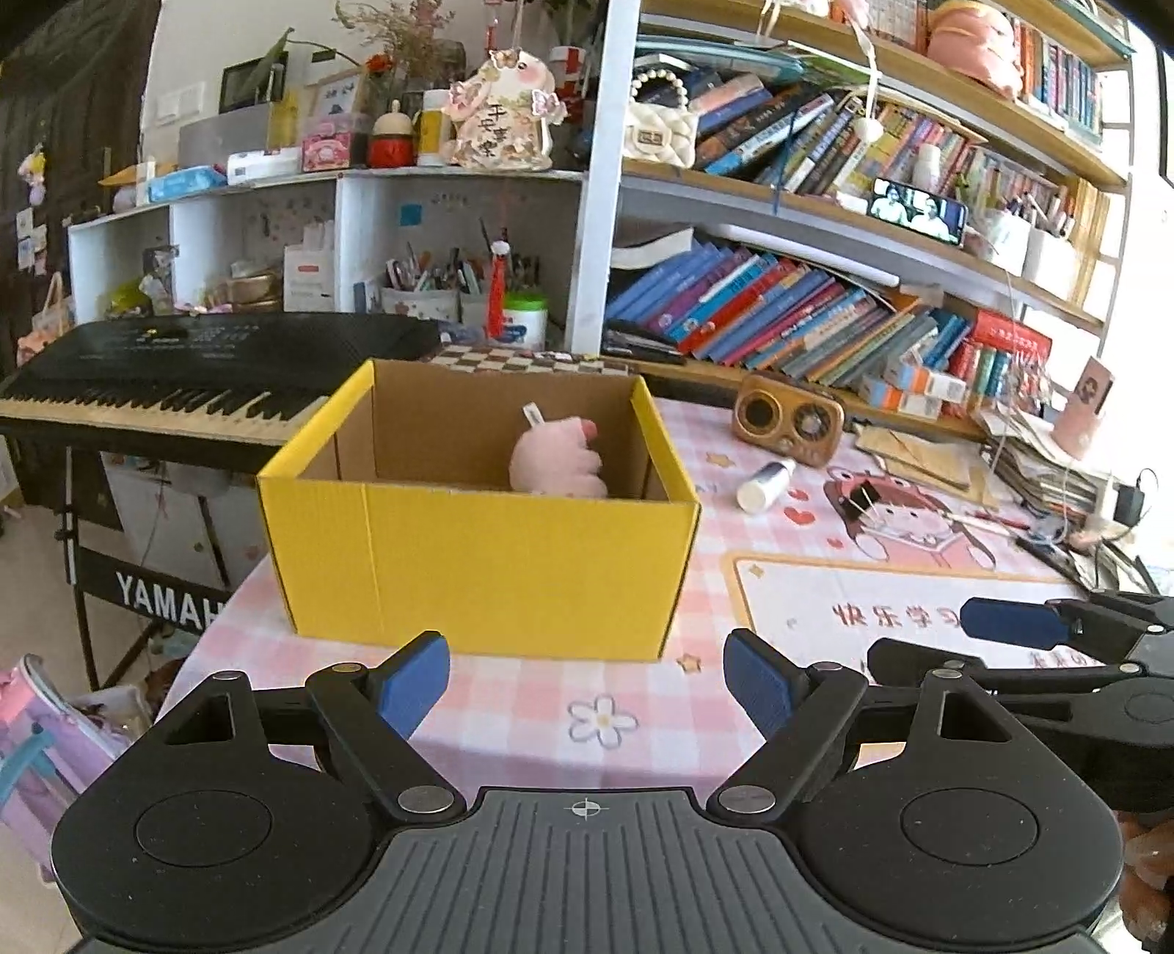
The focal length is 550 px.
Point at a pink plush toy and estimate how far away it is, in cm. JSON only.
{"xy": [553, 458], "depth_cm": 42.1}
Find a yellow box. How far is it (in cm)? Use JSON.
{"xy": [478, 559], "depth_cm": 28.4}
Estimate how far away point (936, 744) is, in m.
0.063
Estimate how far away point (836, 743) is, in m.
0.073
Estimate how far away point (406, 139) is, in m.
0.649
